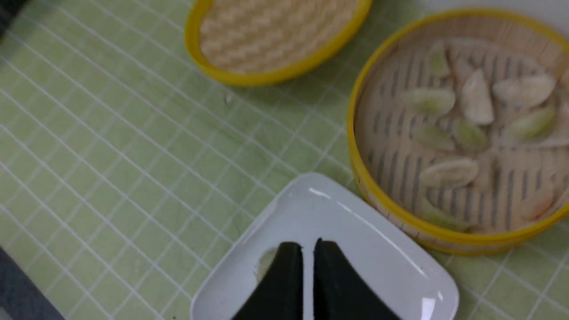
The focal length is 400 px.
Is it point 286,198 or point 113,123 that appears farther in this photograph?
point 113,123

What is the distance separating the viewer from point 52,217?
555mm

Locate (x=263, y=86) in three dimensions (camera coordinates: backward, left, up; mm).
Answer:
(-569, 42, 115)

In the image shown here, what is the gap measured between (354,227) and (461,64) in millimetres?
231

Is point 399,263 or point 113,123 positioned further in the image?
point 113,123

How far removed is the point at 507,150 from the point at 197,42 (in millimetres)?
419

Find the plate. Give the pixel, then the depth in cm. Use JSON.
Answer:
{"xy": [355, 231], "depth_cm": 47.7}

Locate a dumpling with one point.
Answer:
[265,264]

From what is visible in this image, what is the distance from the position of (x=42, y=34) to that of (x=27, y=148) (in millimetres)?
209

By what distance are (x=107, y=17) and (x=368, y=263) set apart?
55.8 centimetres

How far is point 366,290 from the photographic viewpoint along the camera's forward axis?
88 millimetres

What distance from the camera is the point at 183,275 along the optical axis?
0.500 m

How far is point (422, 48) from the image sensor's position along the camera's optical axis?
1.614ft

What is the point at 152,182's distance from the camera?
550 millimetres

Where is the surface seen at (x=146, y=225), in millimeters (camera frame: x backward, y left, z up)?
(-531, 192, -76)

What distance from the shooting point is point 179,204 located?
53.3 cm

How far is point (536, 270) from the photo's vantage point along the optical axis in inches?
17.32

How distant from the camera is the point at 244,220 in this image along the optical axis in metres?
0.510

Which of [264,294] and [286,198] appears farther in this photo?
[286,198]
